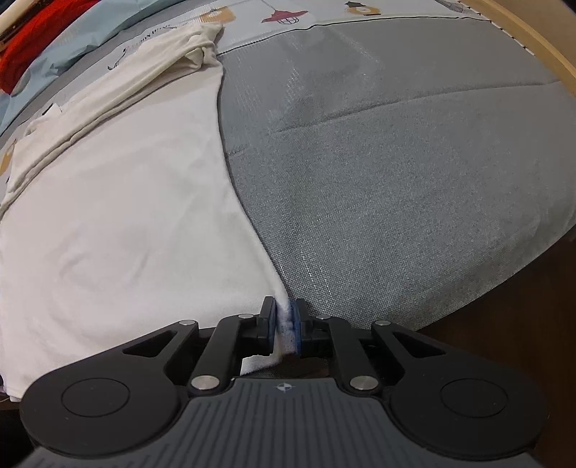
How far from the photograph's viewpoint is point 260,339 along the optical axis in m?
0.090

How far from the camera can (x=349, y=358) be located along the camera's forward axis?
0.068 metres

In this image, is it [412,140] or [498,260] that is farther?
[412,140]

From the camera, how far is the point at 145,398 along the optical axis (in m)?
0.047

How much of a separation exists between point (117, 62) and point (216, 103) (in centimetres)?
37.1

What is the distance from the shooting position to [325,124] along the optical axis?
217mm

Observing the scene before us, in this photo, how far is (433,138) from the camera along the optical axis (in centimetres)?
19.8

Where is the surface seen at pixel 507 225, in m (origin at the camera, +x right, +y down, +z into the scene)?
(0.177, -0.014, 0.162)

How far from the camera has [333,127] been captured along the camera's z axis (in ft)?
0.705

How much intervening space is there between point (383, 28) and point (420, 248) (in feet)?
1.079

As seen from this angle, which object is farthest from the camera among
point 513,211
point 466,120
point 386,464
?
point 466,120

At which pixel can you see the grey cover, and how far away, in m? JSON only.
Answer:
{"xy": [396, 179], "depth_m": 0.189}

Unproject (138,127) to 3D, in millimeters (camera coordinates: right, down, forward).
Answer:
(-171, -133, 257)

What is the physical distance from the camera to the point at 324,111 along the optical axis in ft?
0.733

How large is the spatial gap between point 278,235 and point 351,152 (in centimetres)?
9.0

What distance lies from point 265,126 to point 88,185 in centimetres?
21.0

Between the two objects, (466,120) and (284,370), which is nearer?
(284,370)

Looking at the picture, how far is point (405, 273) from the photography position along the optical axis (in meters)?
0.165
